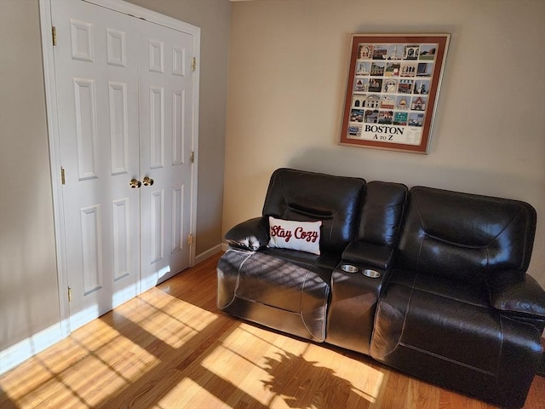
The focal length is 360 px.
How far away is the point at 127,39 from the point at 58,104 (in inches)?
25.9

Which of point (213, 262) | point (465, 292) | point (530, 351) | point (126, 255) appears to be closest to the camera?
point (530, 351)

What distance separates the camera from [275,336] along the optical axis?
97.0 inches

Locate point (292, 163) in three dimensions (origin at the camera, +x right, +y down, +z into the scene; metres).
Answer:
(0.18, -0.38, 3.29)

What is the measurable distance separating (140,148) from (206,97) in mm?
852

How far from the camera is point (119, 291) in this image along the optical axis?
8.79 ft

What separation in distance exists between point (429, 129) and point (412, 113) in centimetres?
18

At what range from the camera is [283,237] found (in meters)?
2.70

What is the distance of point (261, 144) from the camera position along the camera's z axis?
3406 millimetres

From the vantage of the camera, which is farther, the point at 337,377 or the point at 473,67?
the point at 473,67

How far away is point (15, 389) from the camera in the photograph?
1864 mm

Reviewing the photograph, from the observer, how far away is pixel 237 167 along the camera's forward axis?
11.7 ft

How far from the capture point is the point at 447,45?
2566 millimetres

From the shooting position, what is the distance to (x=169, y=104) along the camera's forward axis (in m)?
2.77

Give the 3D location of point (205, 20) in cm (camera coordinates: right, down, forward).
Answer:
(-55, -152, 298)

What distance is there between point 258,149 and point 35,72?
1.90m

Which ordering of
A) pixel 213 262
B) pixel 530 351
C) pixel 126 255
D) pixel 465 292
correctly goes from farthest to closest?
pixel 213 262, pixel 126 255, pixel 465 292, pixel 530 351

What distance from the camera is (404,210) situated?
8.64 feet

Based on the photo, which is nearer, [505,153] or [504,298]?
[504,298]

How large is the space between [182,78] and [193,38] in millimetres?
340

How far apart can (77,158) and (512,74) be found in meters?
2.89

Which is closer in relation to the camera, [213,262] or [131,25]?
[131,25]

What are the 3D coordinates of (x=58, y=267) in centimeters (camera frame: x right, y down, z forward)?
(-129, 38, 218)
